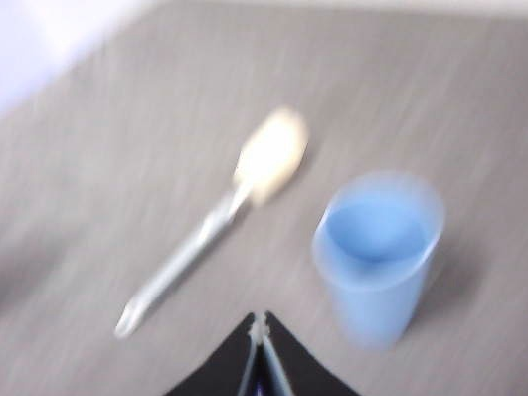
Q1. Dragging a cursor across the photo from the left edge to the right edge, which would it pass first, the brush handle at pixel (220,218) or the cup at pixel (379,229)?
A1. the brush handle

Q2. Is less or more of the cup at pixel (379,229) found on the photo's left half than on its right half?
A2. less

